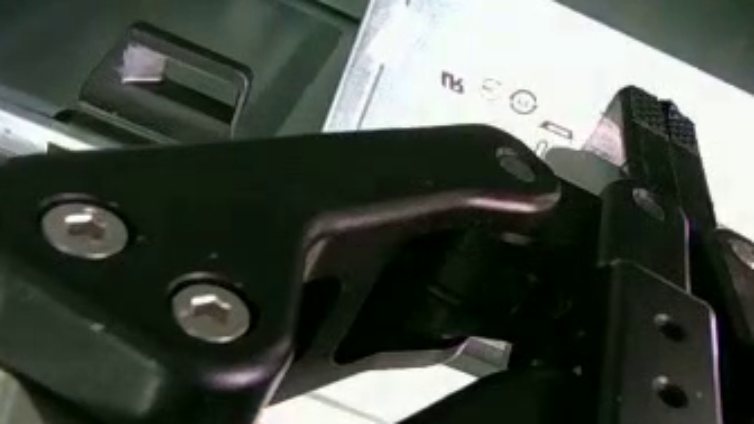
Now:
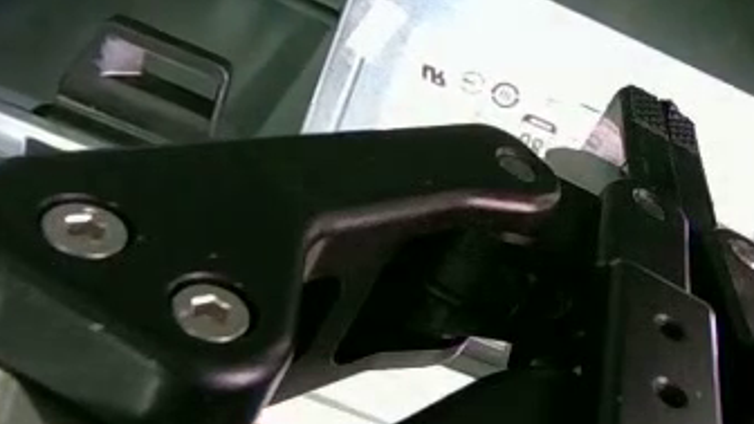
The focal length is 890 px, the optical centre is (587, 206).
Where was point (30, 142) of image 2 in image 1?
[50, 147]
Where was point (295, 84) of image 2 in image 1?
[310, 88]
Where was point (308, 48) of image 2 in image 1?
[323, 52]
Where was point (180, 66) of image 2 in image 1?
[201, 72]
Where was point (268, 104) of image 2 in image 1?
[284, 108]
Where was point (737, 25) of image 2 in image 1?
[751, 32]
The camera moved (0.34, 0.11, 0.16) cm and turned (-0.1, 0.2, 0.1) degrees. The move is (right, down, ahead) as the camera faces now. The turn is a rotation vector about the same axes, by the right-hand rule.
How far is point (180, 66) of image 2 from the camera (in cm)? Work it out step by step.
In image 1: (201, 72)
Lens distortion: small
Corrected for the turn = (201, 72) rotated by (0.1, -0.2, -0.1) degrees = (197, 71)
Parallax in x = 197 − 180 = 17 px
Pixels from centre = 197 − 587 = -390 px
Depth = (focal length × move right − pixels from centre × move ahead) ÷ parallax = (890 × 0.34 − (-390) × 0.16) ÷ 17 = (302.6 − (-62.4)) ÷ 17 = 365 ÷ 17 = 21.5 cm
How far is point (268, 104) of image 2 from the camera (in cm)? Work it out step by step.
In image 1: (284, 108)
Lens distortion: small
Corrected for the turn = (284, 108) rotated by (0.1, -0.2, -0.1) degrees = (280, 107)
Parallax in x = 280 − 268 = 12 px
Pixels from centre = 280 − 587 = -307 px
Depth = (focal length × move right − pixels from centre × move ahead) ÷ parallax = (890 × 0.34 − (-307) × 0.16) ÷ 12 = (302.6 − (-49.12)) ÷ 12 = 351.72 ÷ 12 = 29.3 cm
